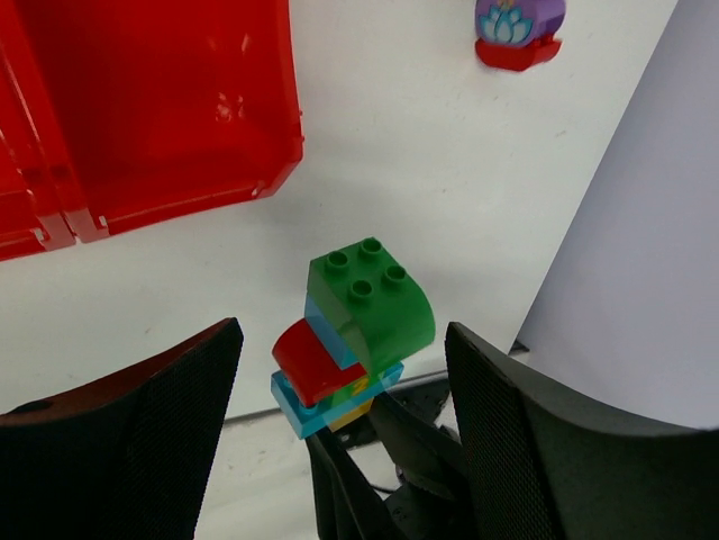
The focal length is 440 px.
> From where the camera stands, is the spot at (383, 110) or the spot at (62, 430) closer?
The spot at (62, 430) is nearer the lens.
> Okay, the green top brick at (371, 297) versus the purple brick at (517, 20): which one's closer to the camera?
The green top brick is closest.
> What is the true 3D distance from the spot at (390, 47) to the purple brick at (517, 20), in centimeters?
About 9.8 centimetres.
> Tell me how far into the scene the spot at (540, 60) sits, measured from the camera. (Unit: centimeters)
Looks like 34.6 centimetres.
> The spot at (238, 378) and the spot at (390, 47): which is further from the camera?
The spot at (238, 378), I'd say.
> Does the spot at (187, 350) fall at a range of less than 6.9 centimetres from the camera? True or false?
false
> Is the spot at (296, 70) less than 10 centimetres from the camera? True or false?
false
